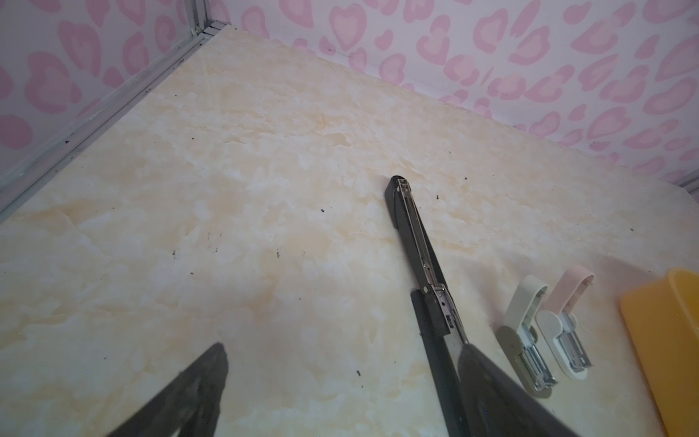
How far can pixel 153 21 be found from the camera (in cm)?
41.3

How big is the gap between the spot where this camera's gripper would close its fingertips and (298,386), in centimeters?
13.4

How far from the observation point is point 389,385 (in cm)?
21.5

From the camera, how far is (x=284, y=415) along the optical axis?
18.7 centimetres

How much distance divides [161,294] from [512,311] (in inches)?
13.08

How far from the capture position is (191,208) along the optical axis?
0.258m

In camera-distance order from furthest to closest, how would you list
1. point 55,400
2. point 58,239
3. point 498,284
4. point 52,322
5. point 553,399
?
point 498,284 → point 553,399 → point 58,239 → point 52,322 → point 55,400

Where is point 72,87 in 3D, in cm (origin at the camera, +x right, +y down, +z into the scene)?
(-35.0, -16.0, 31.8)

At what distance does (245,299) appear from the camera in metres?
0.224

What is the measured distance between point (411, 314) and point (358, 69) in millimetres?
491

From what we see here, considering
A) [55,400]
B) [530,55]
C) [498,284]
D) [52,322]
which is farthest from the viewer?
[530,55]

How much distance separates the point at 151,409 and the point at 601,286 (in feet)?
1.664

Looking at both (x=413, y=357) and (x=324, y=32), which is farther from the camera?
(x=324, y=32)

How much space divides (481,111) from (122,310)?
69.3 centimetres

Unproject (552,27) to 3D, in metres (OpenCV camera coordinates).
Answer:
(0.383, -0.322, 0.440)

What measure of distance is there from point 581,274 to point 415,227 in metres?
0.171

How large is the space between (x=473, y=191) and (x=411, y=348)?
0.861 ft

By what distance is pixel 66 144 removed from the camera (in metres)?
0.303

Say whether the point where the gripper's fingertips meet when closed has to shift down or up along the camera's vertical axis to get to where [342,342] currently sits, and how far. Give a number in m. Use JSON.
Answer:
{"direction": "down", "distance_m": 0.056}

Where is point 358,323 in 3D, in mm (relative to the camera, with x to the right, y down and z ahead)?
(17, 95, 237)

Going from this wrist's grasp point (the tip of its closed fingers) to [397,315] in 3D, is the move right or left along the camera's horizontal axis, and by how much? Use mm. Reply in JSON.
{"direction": "right", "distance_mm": 60}

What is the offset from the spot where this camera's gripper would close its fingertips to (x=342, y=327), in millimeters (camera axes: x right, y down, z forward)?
(2, 46, 137)

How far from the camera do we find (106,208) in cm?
23.6

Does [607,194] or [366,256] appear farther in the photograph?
[607,194]

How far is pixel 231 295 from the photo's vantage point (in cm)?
22.3

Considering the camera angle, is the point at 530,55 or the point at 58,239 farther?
the point at 530,55

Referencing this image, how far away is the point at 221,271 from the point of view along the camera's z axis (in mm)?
231
